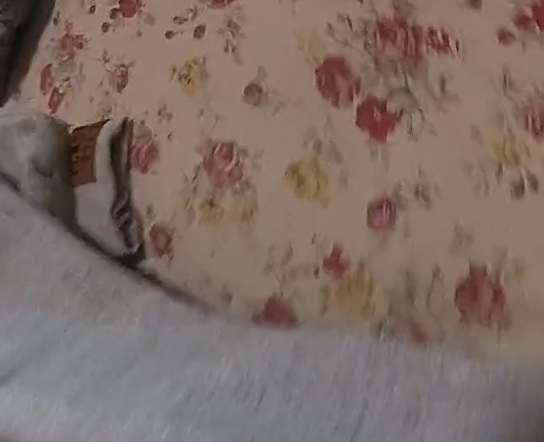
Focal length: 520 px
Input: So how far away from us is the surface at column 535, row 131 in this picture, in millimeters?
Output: 220
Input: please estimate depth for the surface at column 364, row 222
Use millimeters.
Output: 260
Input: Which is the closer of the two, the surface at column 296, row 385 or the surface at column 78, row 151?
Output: surface at column 296, row 385
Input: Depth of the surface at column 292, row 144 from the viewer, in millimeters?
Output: 279
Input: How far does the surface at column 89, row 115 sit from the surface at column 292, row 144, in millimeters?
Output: 170
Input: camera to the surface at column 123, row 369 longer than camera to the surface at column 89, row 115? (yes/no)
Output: No.
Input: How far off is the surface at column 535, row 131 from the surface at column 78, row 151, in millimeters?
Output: 280
